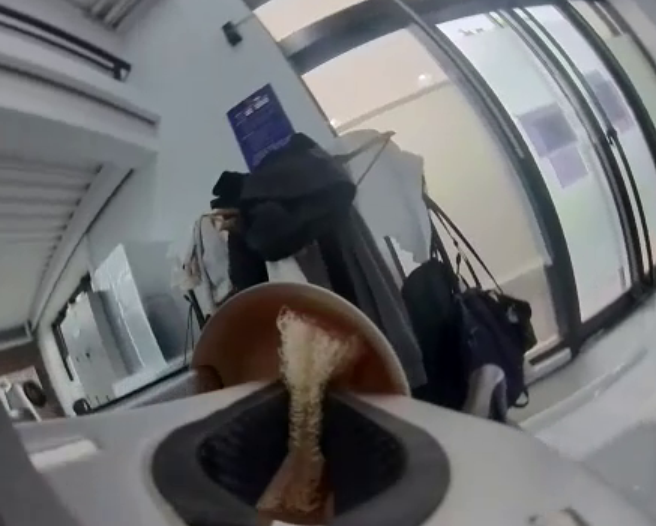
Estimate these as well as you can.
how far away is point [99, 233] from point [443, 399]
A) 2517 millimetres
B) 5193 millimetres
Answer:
A
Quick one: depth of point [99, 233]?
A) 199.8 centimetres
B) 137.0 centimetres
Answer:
B
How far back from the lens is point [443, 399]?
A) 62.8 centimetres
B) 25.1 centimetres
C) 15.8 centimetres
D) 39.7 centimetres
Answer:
A
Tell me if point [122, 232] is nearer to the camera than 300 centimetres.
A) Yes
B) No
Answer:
A
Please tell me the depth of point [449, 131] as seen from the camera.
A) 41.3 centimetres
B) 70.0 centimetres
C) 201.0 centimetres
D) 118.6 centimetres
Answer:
D
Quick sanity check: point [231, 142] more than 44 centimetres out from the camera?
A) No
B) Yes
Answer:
B
